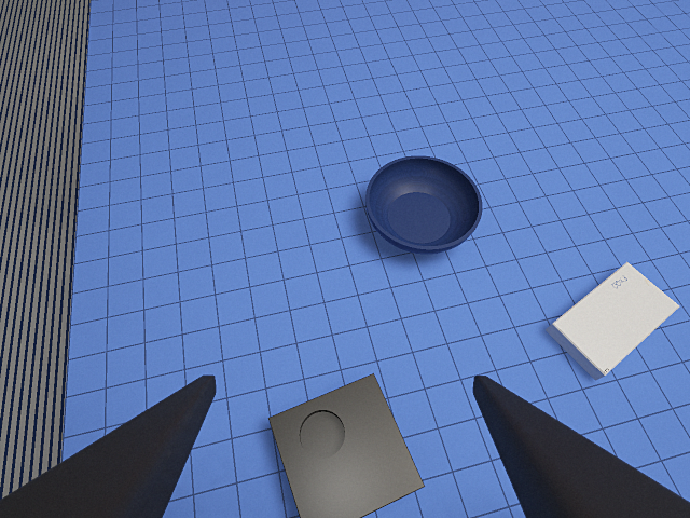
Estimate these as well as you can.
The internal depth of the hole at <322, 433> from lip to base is 0.6 cm.
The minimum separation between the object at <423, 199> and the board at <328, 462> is 8.6 cm.
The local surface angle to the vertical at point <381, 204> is 52°.
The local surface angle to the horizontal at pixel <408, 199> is 1°.
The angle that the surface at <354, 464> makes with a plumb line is 90°.
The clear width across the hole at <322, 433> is 2.5 cm.
